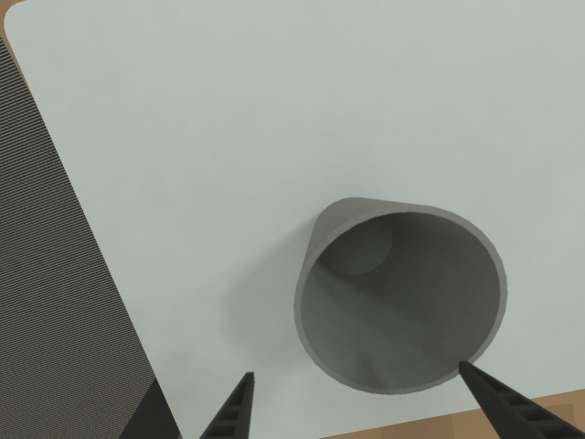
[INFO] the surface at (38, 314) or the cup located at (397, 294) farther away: The surface at (38, 314).
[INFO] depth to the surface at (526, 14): 18cm.
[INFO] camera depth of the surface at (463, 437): 26cm.
